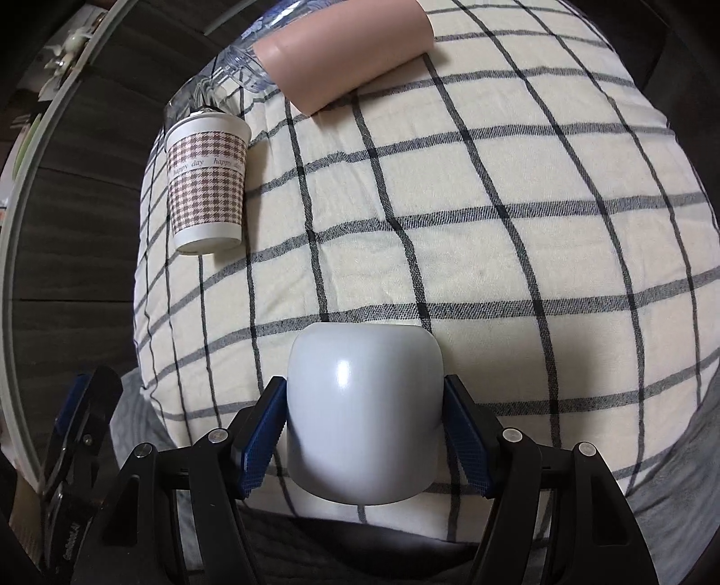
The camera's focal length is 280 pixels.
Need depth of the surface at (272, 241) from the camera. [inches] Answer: The camera is 7.1 in from the surface at (272, 241).
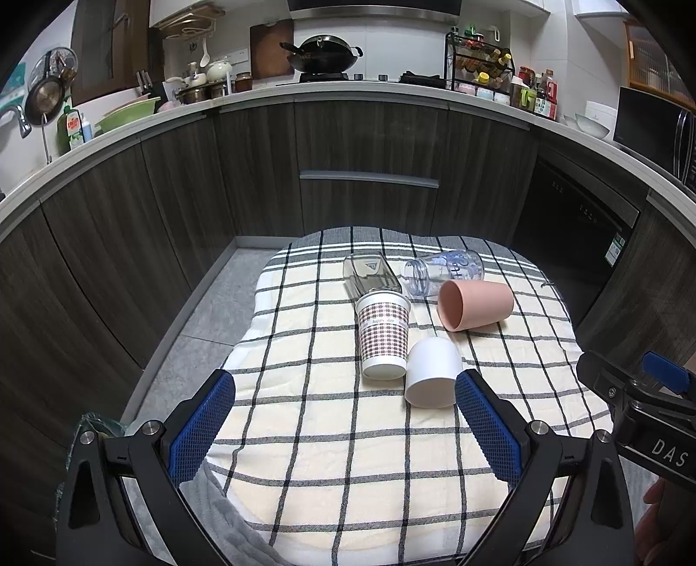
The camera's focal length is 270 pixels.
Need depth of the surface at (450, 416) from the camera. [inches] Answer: The camera is 11.0 in from the surface at (450, 416).
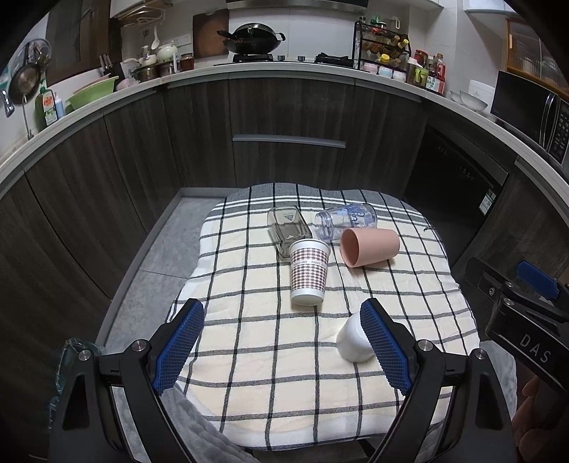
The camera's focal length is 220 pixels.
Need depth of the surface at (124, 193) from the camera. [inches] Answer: The camera is 30.3 in from the surface at (124, 193).
